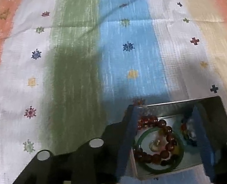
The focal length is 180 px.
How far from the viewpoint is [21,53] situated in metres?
0.336

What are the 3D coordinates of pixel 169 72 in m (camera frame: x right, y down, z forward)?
(0.102, -0.036, 0.318)

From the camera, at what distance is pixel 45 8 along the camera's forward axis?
0.388m

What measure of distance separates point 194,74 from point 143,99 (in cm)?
11.0

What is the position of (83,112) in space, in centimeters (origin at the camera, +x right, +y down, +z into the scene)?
(-4.9, 3.3, 28.9)

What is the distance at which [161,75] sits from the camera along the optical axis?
31.7 cm

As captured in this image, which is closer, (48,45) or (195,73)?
(195,73)

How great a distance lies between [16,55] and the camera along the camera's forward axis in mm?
334

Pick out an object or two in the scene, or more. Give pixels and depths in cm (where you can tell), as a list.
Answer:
- red-brown bead bracelet (166, 132)
- striped cloth (132, 37): 35.2 cm
- green bangle (161, 167)
- small metal box (213, 107): 23.4 cm

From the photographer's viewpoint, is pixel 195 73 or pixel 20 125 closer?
pixel 20 125

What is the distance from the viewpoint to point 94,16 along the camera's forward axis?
0.376 meters

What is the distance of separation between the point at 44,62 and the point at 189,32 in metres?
0.309

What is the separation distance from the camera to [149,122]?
268mm

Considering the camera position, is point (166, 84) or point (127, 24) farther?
point (127, 24)

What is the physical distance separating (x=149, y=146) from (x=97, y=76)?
0.147m

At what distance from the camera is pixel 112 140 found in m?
0.094

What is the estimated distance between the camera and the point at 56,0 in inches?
15.66

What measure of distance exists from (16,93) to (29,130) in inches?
2.94
